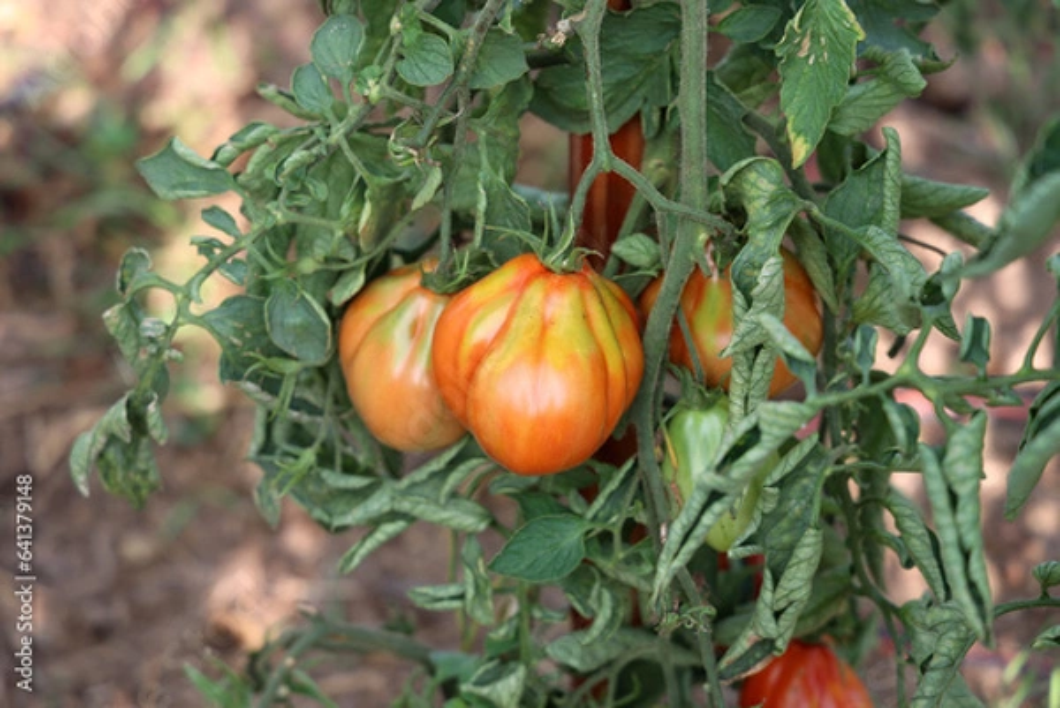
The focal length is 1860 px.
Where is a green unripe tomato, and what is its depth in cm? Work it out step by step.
Pixel: (696, 456)
Edge pixels: (682, 405), (737, 537)
Span in the image = √((737 − 682)² + (537 − 405)²) = 143 px
True span ≈ 5.9 cm
Depth = focal length × true span / span in the image = 1860 × 5.9 / 143 = 76.7 cm
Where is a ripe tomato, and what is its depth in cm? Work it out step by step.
Pixel: (539, 362)
Edge pixels: (537, 474), (539, 260)
Span in the image = √((539 − 537)² + (474 − 260)²) = 214 px
True span ≈ 8.4 cm
Depth = focal length × true span / span in the image = 1860 × 8.4 / 214 = 73.0 cm
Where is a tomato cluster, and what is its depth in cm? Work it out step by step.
Pixel: (537, 364)
Edge pixels: (340, 357), (817, 350)
Span in the image = √((817 − 340)² + (357 − 350)²) = 477 px
True span ≈ 19.0 cm
Depth = focal length × true span / span in the image = 1860 × 19.0 / 477 = 74.1 cm
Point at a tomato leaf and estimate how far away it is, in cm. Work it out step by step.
Pixel: (783, 565)
Edge pixels: (749, 670), (818, 444)
Span in the image = √((818 − 749)² + (670 − 444)²) = 236 px
True span ≈ 9.1 cm
Depth = focal length × true span / span in the image = 1860 × 9.1 / 236 = 71.7 cm
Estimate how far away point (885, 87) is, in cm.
73.7
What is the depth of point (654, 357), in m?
0.753
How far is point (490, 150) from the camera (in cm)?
78.6
